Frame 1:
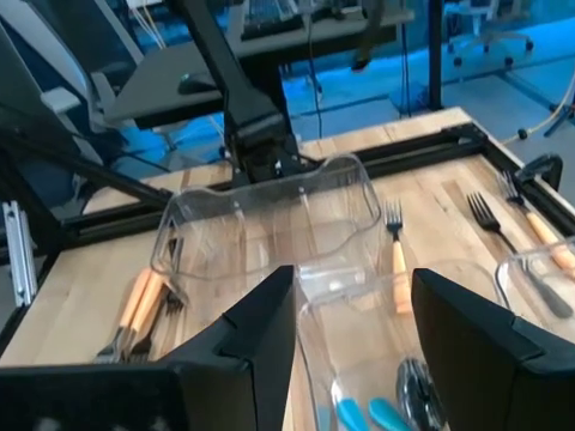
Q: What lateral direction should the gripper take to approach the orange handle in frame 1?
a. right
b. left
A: a
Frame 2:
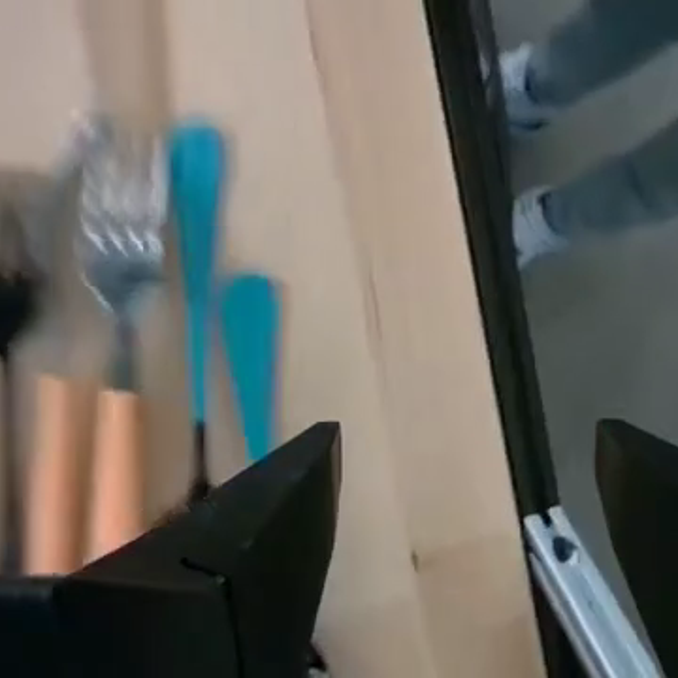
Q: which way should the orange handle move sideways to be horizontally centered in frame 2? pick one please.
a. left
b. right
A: b
